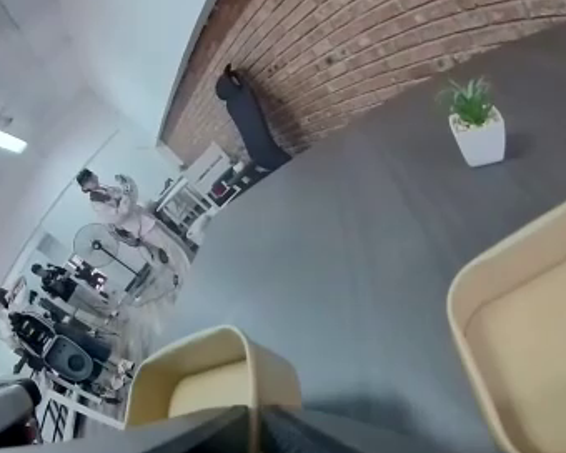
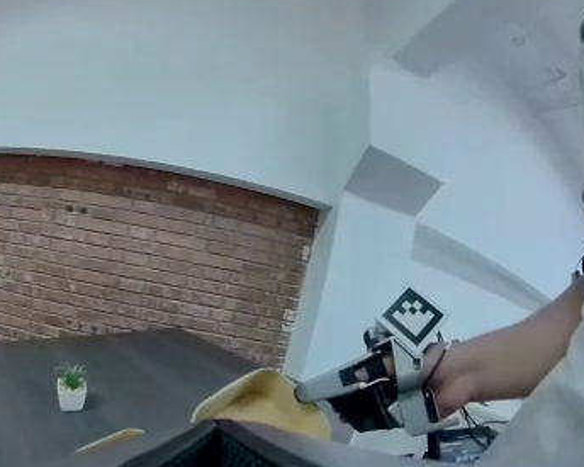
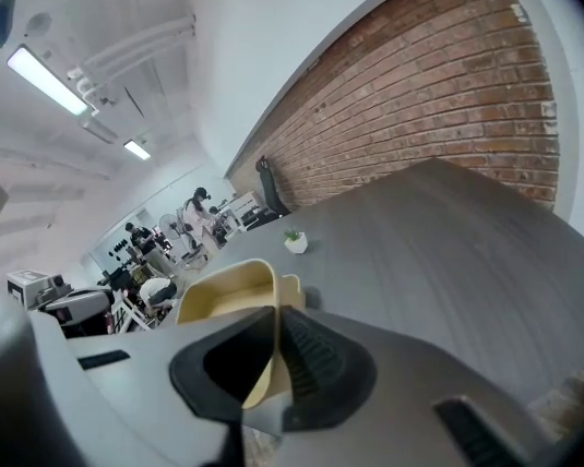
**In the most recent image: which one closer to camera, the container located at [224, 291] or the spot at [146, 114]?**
the container located at [224, 291]

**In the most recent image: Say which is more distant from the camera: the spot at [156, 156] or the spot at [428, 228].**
the spot at [156, 156]

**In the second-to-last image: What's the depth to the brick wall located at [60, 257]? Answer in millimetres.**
830mm

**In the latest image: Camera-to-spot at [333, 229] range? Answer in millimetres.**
522mm

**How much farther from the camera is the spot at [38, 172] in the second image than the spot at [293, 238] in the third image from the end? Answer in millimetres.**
452mm

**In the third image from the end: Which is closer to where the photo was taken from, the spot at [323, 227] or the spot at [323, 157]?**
the spot at [323, 227]

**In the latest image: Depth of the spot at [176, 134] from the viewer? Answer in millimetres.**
3390mm

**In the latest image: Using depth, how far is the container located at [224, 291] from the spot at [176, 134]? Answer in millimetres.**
5199mm

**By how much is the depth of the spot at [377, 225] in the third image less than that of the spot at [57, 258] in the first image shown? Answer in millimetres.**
3074mm

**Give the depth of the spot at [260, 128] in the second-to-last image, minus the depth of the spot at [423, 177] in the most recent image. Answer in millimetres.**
593mm

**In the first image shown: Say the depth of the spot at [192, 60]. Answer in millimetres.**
1734mm

